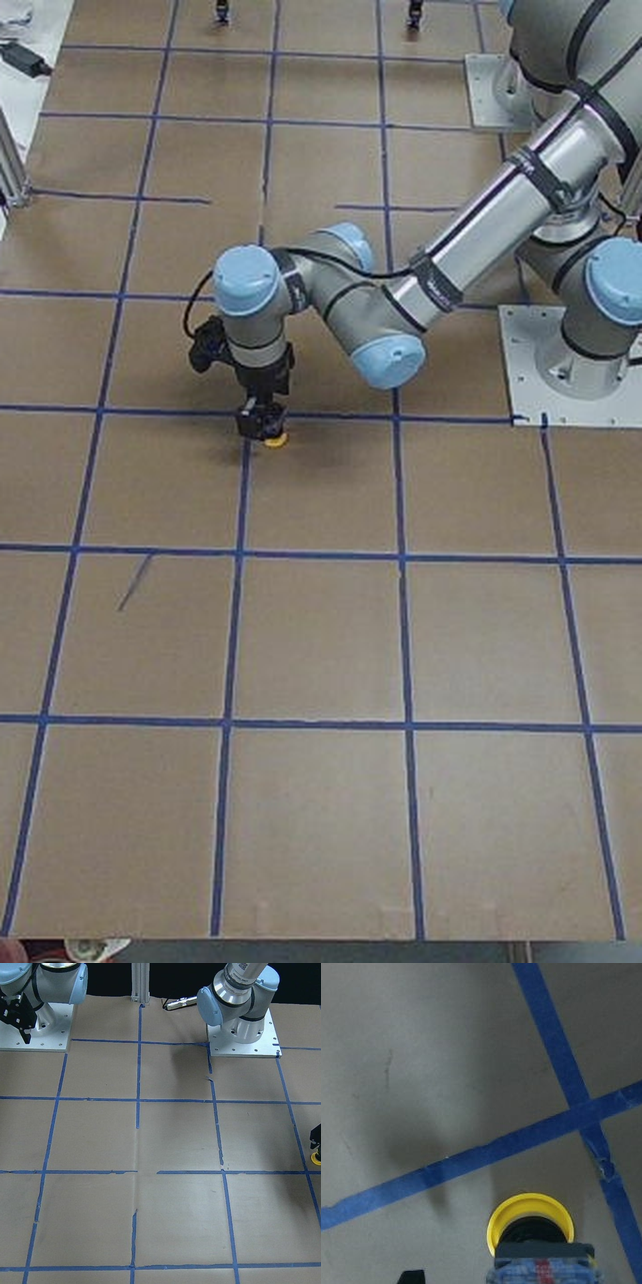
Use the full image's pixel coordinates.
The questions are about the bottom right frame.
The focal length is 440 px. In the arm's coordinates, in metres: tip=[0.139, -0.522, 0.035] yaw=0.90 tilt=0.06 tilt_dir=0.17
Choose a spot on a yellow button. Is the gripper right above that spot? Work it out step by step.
Yellow button: pixel (531, 1204)
Where the gripper would land: (546, 1280)
Offset right in the image ≈ -0.003 m
Offset up in the image ≈ 0.017 m
Image right, in the arm's axes = (cos(yaw), sin(yaw)) = (cos(0.90), sin(0.90)) = (0.622, 0.783)
Image up, in the arm's axes = (-sin(yaw), cos(yaw)) = (-0.783, 0.622)
Move = offset right × image right + offset up × image up = -0.003 × (0.622, 0.783) + 0.017 × (-0.783, 0.622) = (-0.015, 0.008) m
Goal = tip + move = (0.139, -0.522) + (-0.015, 0.008) = (0.124, -0.514) m
Distance to move = √((-0.015)² + 0.008²) = 0.017 m
Lined up (within 0.02 m)? 0.017 < 0.02, so yes
